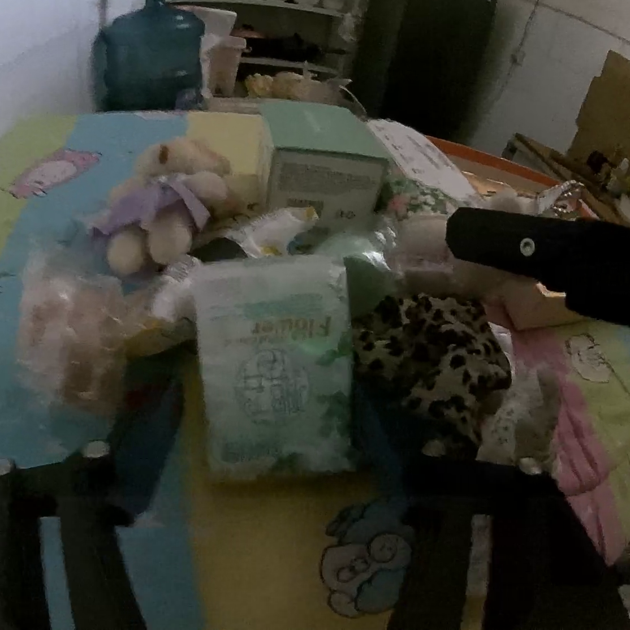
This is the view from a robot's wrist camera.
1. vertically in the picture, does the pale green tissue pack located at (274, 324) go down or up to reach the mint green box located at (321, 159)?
Up.
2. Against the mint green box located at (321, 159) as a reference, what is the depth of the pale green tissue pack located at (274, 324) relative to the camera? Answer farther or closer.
Closer.
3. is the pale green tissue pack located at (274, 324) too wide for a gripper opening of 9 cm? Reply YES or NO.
NO.
